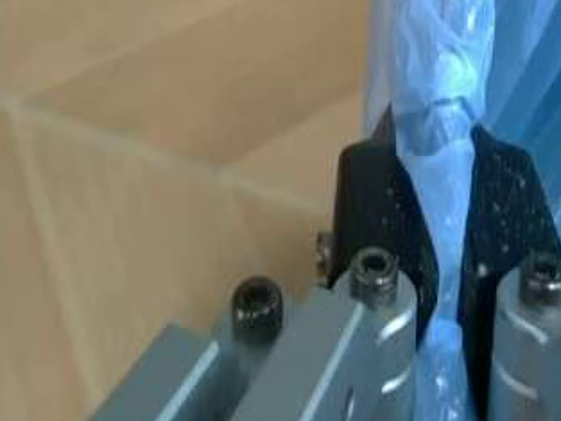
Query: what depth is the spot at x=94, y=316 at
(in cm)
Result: 47.6 cm
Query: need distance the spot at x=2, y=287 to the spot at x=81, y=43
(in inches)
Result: 7.4 in
